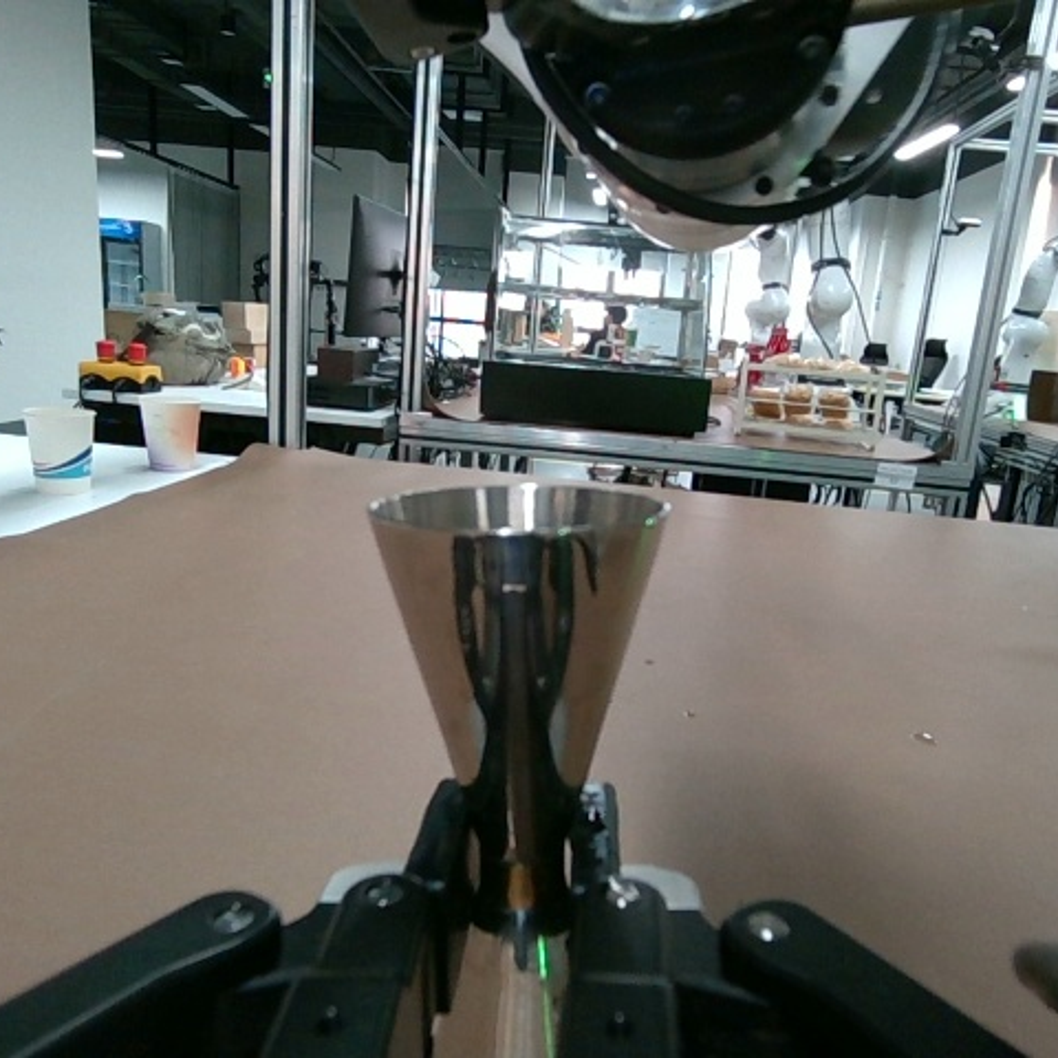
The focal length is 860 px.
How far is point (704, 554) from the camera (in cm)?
84.2
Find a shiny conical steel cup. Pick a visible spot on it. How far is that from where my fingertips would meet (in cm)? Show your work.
Where the fingertips would meet: at (523, 861), depth ≈ 16.4 cm
Shiny conical steel cup: at (519, 583), depth ≈ 11.3 cm
Ahead = object depth − fingertip depth = 11.3 − 16.4 = -5.1 cm
Right of the fingertips ≈ 0.3 cm
Down from the fingertips ≈ -5.6 cm
Straight-line distance = √(ahead² + right² + down²) = √((-5.1)² + 0.3² + (-5.6)²) = 7.6 cm
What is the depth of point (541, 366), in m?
1.76
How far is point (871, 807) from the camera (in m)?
0.40
